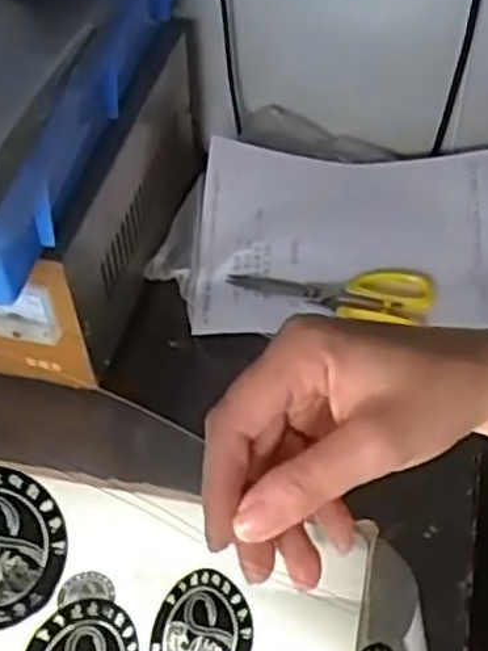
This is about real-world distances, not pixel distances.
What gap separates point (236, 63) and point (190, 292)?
224 millimetres

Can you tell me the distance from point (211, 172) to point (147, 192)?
0.071 metres

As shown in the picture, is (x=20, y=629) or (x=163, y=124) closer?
(x=20, y=629)

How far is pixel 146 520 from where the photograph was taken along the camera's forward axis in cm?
63.7

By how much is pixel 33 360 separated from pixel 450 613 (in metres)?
0.377

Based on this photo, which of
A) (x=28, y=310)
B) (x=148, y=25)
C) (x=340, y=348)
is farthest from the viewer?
(x=148, y=25)

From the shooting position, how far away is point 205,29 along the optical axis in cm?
79.4

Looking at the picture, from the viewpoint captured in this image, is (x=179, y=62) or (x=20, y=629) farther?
(x=179, y=62)

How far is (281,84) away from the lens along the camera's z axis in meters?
0.844

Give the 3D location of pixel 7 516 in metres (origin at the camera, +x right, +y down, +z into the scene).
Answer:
(-0.063, 0.050, 0.219)

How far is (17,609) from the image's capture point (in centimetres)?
21.4

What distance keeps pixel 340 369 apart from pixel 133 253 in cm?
57.6

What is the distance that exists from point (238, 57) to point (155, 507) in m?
0.437

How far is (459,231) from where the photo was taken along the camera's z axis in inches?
31.95

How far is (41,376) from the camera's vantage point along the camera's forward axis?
691 mm

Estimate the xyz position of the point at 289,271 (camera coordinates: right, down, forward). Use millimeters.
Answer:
(43, -51, 796)

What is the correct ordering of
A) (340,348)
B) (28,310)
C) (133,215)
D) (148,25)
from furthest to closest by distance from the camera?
(133,215) → (148,25) → (28,310) → (340,348)

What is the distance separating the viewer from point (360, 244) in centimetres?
82.1

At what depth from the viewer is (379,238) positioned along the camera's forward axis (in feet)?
2.680

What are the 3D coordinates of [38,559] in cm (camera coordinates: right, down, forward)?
(-5.5, 6.2, 22.1)

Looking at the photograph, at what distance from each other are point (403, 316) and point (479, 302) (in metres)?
0.069

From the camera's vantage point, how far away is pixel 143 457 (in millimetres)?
723
